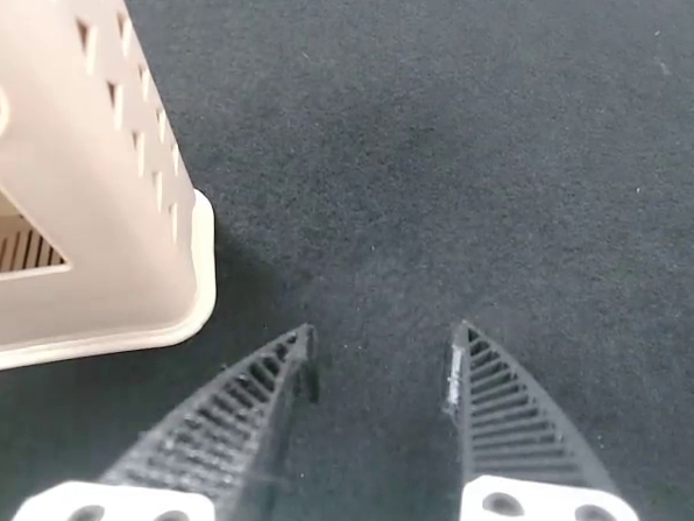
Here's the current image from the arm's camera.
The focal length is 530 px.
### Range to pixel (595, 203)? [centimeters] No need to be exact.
Around 21cm.

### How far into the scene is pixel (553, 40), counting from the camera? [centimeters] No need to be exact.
Around 25cm.

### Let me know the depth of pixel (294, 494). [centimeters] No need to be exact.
Around 16cm.

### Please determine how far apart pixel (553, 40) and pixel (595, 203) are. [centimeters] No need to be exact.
Around 9cm.

